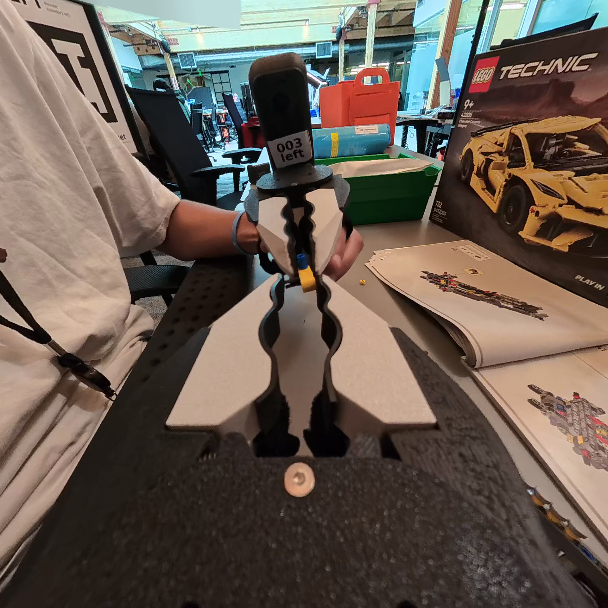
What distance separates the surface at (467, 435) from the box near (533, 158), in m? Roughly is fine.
That's roughly 0.46 m.
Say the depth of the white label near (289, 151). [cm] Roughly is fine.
About 24 cm.
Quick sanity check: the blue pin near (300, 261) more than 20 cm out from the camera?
No.
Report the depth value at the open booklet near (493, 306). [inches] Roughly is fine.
About 12 in from the camera.
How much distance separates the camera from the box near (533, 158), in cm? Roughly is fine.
Roughly 35 cm.
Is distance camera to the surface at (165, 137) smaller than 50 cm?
No.
